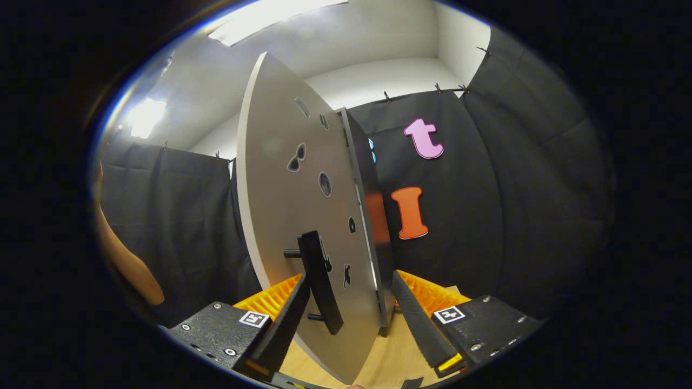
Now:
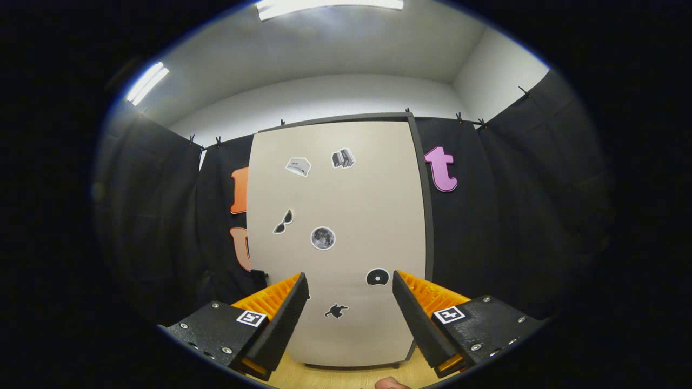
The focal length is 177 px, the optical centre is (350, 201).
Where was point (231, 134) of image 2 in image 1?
hidden
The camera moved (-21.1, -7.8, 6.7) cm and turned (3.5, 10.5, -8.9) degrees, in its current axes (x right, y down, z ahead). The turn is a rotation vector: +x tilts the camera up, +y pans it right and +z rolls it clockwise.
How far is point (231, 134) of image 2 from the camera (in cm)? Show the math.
Same point in image 1: hidden, so can't triangulate
Depth by eye ≈ 123.3 cm
